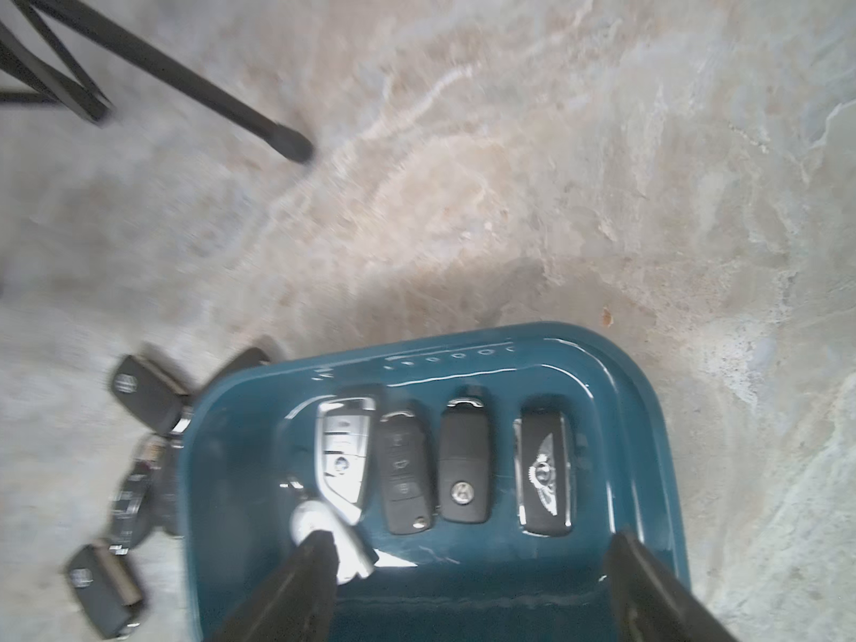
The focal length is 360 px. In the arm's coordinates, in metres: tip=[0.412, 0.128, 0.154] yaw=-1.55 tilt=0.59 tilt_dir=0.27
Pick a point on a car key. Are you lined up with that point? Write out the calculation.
Car key: pixel (463, 471)
Spot straight below the gripper: (508, 445)
Error right in the picture ≈ -0.026 m
Error up in the picture ≈ -0.013 m
Picture right, in the arm's axes = (cos(yaw), sin(yaw)) = (cos(-1.55), sin(-1.55)) = (0.021, -1.000)
Picture up, in the arm's axes = (-sin(yaw), cos(yaw)) = (1.000, 0.021)
Move = error right × picture right + error up × picture up = -0.026 × (0.021, -1.000) + (-0.013) × (1.000, 0.021) = (-0.014, 0.026) m
New position = tip + move = (0.412, 0.128) + (-0.014, 0.026) = (0.398, 0.154) m
Length of the move = √((-0.014)² + 0.026²) = 0.030 m
Lined up (within 0.02 m)? 0.030 ≥ 0.02, so no
